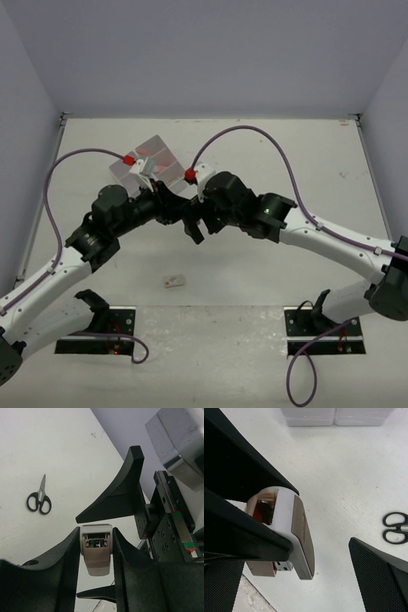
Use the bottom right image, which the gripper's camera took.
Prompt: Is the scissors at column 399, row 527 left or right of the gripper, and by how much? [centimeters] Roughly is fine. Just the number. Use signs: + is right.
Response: 18

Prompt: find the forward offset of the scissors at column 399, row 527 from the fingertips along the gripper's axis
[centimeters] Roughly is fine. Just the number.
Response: 10

